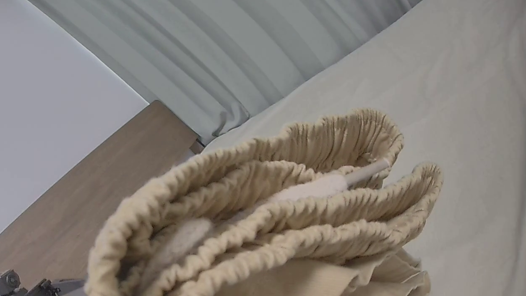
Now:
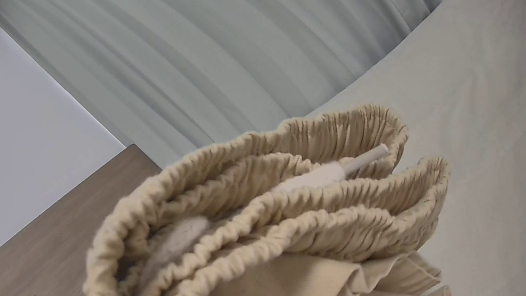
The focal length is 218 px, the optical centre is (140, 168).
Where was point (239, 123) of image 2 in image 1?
[258, 79]
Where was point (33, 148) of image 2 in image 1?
[64, 104]
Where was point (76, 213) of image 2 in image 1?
[110, 161]
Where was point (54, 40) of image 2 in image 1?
[77, 1]
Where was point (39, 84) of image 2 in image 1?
[62, 45]
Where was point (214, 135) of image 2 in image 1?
[236, 91]
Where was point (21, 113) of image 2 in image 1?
[48, 72]
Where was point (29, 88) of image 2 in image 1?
[53, 49]
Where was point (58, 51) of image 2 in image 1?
[82, 13]
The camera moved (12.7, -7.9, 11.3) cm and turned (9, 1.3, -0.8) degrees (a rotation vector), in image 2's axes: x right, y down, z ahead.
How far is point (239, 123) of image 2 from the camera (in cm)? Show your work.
In image 1: (258, 79)
Lens distortion: too large to triangulate
Estimated depth: about 95.4 cm
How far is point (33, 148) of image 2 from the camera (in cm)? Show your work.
In image 1: (64, 104)
Lens distortion: too large to triangulate
Estimated depth: about 116.3 cm
